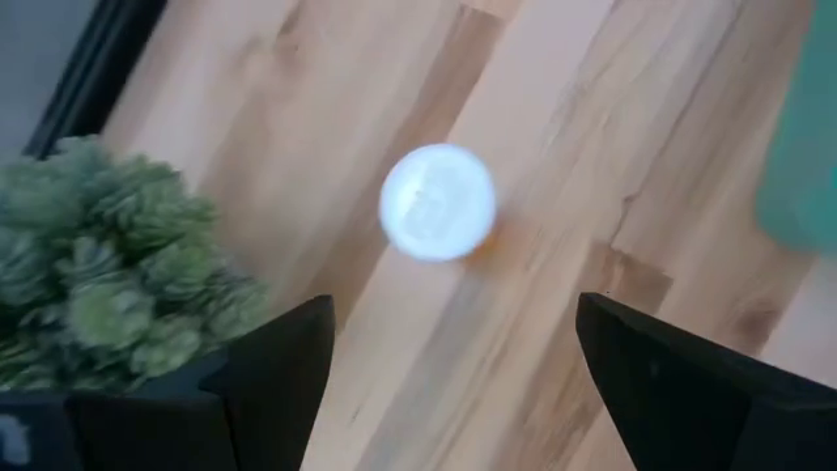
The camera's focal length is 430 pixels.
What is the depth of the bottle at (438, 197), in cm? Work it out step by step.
Actual size ≈ 4.6 cm
Edges: (438, 144), (438, 262)
Size in pixels = 262 - 144 = 118 px
Depth = focal length × actual size / size in pixels = 430 × 4.6 / 118 = 16.8 cm
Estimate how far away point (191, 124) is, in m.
0.29
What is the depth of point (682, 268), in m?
0.20
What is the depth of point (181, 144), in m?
0.29
